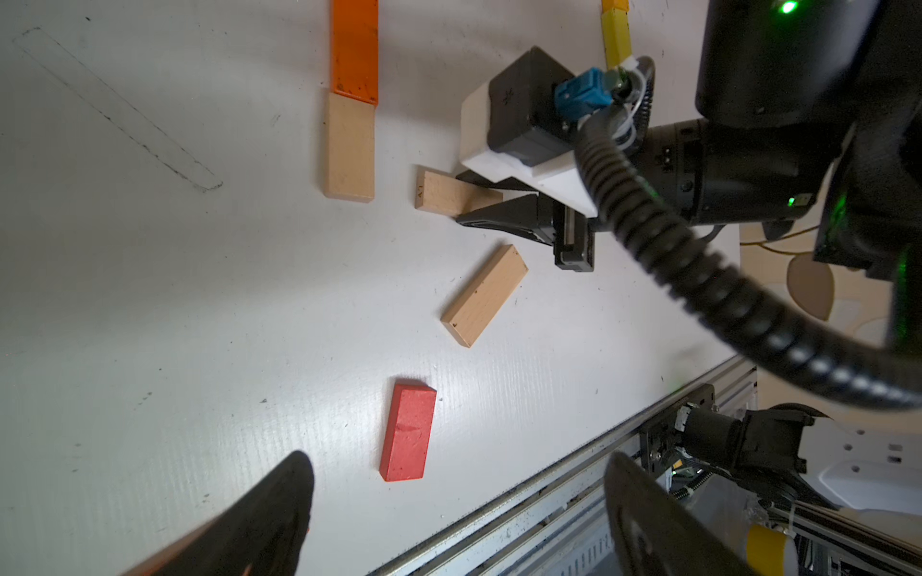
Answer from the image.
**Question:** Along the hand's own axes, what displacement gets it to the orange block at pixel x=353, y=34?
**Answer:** Left by 67 mm; up by 130 mm; forward by 190 mm

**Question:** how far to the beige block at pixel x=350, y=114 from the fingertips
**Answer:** About 201 mm

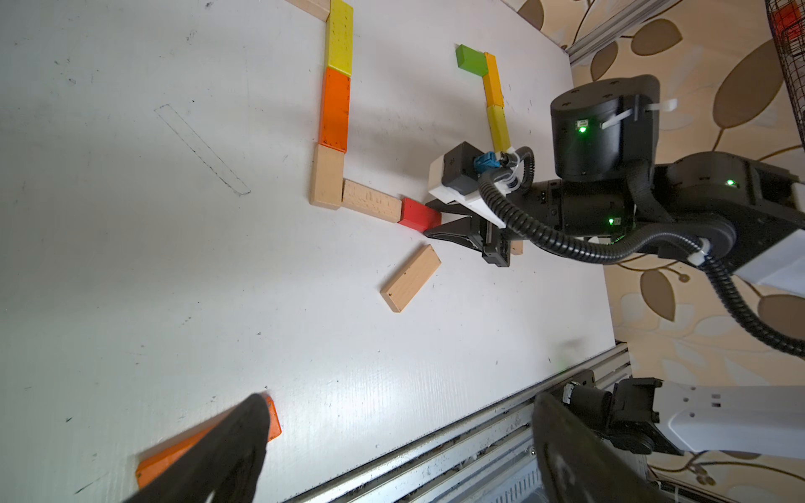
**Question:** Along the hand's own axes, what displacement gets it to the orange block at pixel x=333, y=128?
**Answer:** Left by 71 mm; up by 61 mm; forward by 263 mm

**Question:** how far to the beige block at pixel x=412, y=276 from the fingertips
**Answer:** About 237 mm

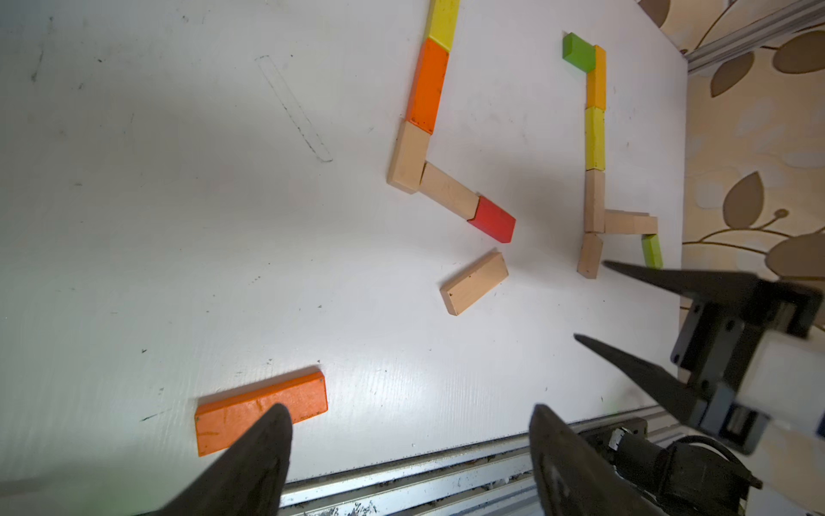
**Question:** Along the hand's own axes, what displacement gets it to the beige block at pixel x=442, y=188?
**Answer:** Right by 34 mm; up by 12 mm; forward by 234 mm

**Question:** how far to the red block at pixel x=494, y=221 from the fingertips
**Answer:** About 267 mm

